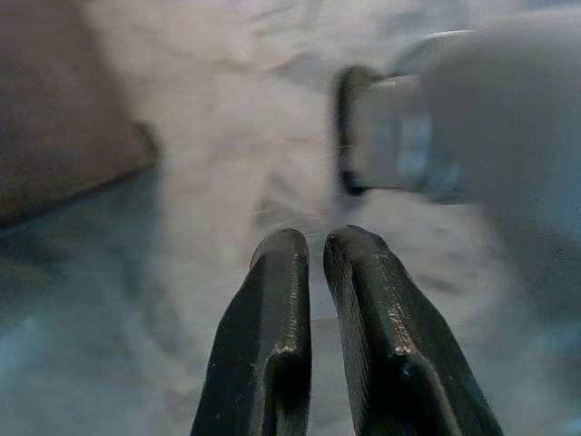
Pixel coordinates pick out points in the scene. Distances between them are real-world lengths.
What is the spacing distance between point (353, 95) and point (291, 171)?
0.498 feet

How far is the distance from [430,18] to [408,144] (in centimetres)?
42.5

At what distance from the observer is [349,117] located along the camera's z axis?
542mm

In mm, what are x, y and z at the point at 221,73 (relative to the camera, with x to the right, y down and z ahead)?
(-112, -225, 570)

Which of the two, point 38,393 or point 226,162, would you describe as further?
point 38,393

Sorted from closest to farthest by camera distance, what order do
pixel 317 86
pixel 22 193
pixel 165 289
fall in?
pixel 22 193, pixel 317 86, pixel 165 289

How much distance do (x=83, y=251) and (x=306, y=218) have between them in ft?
1.792

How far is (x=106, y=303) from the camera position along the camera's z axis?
0.844 metres

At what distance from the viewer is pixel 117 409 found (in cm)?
89.3

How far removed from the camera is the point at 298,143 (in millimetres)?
593

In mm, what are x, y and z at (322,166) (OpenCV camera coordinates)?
(48, -84, 601)

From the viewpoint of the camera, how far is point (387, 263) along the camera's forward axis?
74mm

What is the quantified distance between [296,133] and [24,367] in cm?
87.5

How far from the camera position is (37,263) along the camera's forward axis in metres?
0.854

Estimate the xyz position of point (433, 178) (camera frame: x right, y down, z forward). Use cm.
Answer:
(7.9, -2.3, 20.8)

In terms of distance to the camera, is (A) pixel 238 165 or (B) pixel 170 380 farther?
(B) pixel 170 380

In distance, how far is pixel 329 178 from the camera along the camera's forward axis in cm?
60.6

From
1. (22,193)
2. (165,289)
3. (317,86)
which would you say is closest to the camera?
(22,193)

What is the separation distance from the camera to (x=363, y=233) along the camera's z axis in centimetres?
9.0

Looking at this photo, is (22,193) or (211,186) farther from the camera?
(211,186)

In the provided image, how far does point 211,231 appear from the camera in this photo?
67.8 centimetres

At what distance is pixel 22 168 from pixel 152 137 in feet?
1.250

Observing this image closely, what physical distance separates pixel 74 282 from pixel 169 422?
0.403 m
